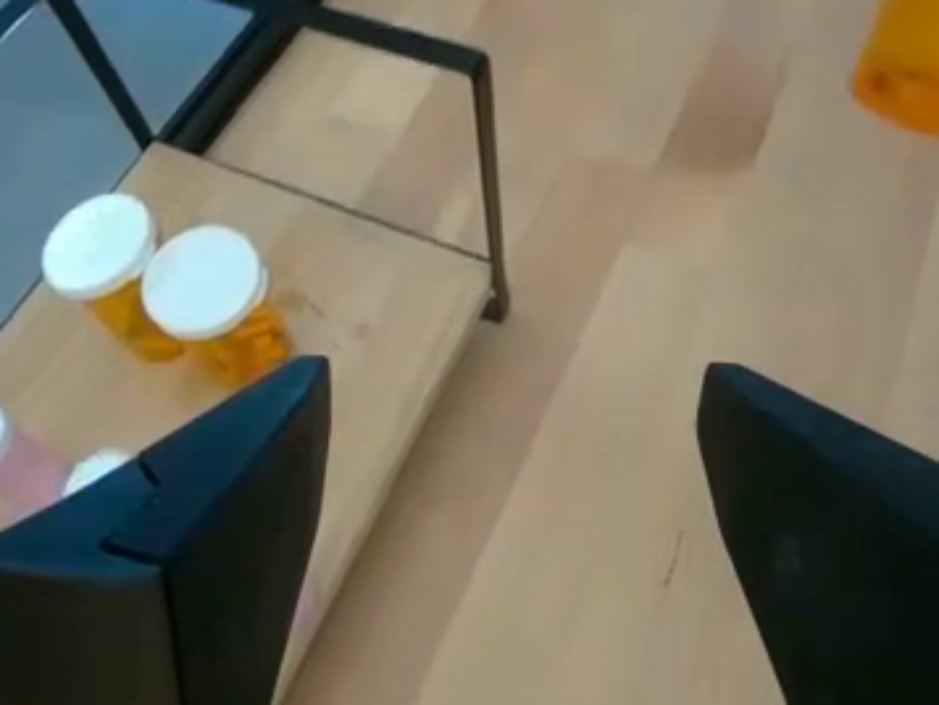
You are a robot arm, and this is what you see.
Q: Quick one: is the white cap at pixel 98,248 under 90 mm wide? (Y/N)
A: Y
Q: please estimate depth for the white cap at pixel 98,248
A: 327 mm
